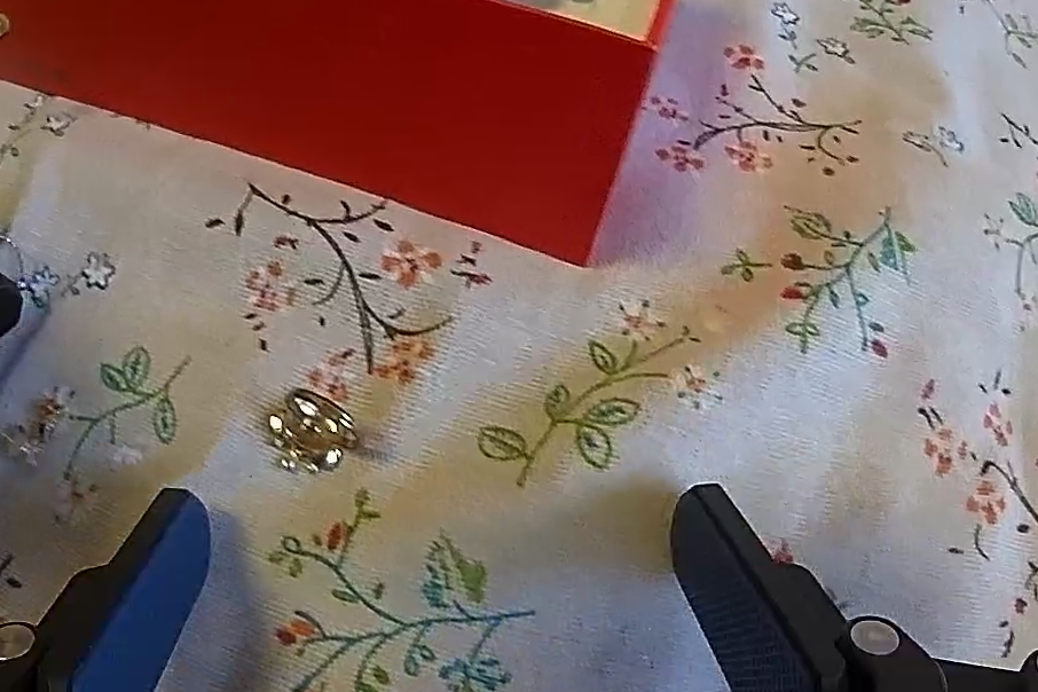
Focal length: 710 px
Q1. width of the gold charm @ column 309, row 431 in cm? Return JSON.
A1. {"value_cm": 1.5}

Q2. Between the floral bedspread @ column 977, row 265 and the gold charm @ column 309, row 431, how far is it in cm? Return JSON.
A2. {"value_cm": 15.3}

